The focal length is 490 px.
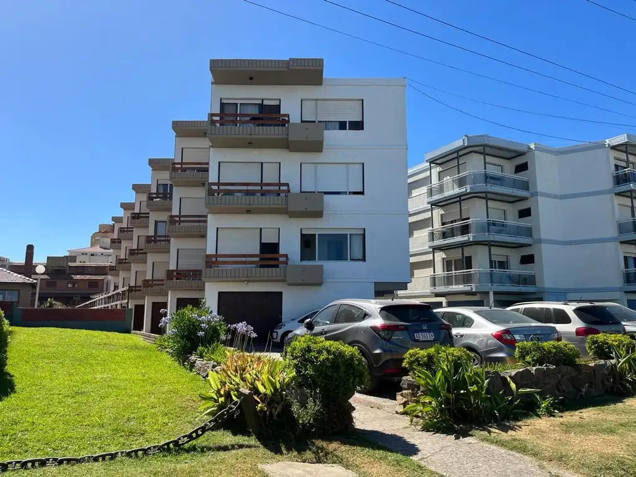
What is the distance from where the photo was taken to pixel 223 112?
24281 mm

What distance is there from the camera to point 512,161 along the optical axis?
35219 millimetres

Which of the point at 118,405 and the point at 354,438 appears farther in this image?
the point at 118,405

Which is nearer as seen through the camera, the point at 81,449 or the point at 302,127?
the point at 81,449

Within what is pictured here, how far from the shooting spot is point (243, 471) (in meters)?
4.59

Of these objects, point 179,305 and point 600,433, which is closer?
point 600,433

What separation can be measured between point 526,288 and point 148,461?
3099 cm

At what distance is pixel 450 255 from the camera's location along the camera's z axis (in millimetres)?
35094

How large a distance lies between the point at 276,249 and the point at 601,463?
19256 millimetres

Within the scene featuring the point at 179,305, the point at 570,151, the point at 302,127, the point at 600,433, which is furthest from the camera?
the point at 570,151

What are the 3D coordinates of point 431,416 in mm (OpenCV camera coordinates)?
(1493, 2344, 6414)

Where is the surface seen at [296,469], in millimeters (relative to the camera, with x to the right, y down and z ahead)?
(-208, 2240, 4727)

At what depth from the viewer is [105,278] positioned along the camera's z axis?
51.3 meters

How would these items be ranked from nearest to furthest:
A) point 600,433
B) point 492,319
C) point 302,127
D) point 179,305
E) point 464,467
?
point 464,467 < point 600,433 < point 492,319 < point 302,127 < point 179,305

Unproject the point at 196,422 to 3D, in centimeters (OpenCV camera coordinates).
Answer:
(-155, 234, 620)

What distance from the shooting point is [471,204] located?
111 feet

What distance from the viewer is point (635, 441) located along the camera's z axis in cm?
563

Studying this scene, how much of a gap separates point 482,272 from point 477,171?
686 cm

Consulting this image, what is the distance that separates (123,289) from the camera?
34656mm

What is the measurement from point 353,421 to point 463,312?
572 cm

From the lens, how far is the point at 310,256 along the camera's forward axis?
914 inches

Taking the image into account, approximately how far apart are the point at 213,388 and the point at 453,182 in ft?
99.0

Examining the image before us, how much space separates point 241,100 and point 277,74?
7.66ft
